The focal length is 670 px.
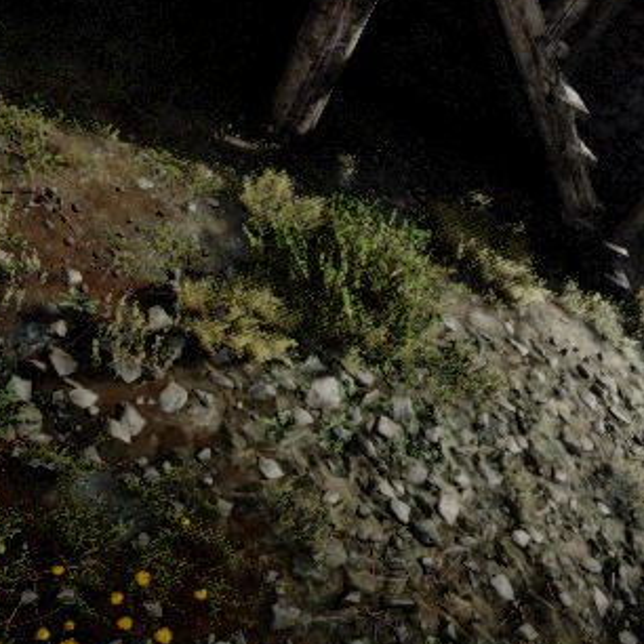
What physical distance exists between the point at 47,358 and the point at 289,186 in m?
2.74

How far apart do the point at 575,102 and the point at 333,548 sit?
4411mm

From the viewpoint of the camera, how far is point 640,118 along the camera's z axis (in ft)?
26.4

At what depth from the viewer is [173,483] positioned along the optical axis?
3.23 metres

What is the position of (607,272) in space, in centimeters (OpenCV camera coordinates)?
(304, -52, 683)

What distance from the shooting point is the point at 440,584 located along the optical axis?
136 inches

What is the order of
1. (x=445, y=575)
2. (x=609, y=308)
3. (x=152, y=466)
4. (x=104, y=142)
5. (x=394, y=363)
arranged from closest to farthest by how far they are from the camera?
(x=152, y=466), (x=445, y=575), (x=394, y=363), (x=104, y=142), (x=609, y=308)

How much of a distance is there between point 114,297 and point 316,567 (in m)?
1.85

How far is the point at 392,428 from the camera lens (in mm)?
4070

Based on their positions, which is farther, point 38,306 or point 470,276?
point 470,276

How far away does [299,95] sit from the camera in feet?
18.6

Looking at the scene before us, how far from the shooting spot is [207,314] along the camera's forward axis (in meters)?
4.02

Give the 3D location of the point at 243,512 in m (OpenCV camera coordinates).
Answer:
(-0.36, 0.92, 3.27)

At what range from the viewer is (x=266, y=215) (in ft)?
16.5

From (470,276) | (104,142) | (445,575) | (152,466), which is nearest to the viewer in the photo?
(152,466)

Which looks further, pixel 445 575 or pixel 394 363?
pixel 394 363

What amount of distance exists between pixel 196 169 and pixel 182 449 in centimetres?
248

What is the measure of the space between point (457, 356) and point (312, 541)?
215 cm

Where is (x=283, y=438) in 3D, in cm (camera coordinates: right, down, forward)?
(-19, 64, 370)

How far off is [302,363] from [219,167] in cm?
189

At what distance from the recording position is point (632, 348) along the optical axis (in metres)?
6.48

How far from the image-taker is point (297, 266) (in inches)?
173

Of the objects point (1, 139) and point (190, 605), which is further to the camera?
point (1, 139)
